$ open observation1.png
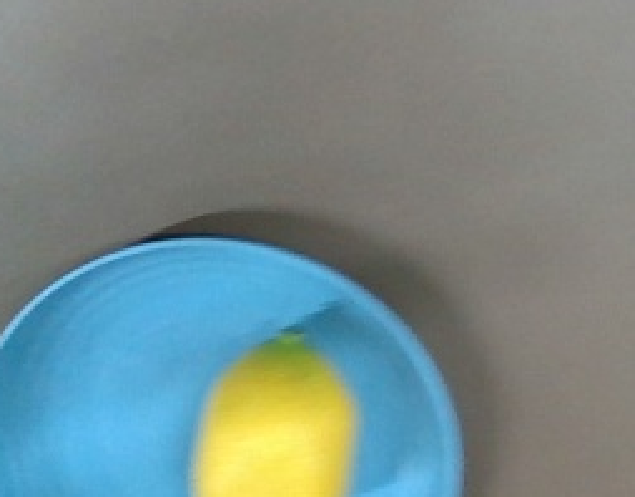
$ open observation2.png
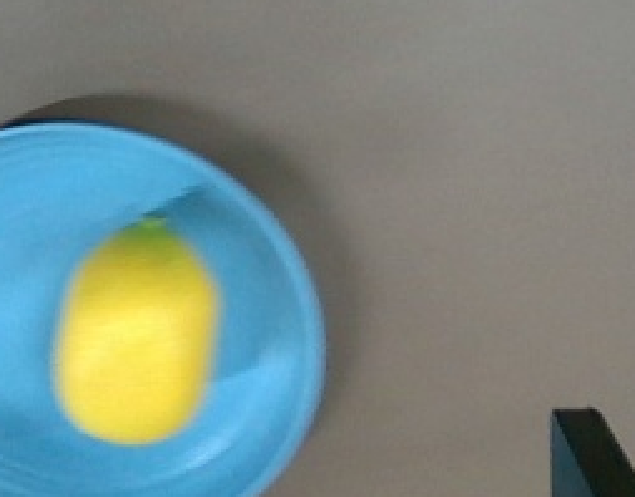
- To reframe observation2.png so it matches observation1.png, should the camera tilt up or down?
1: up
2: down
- 1
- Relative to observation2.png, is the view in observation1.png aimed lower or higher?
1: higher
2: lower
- 1
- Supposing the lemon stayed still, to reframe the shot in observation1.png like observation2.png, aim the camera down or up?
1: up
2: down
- 2
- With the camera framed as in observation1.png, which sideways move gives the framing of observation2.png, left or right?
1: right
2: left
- 1
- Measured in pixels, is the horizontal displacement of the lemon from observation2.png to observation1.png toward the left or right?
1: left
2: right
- 2
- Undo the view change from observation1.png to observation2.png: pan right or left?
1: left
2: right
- 1
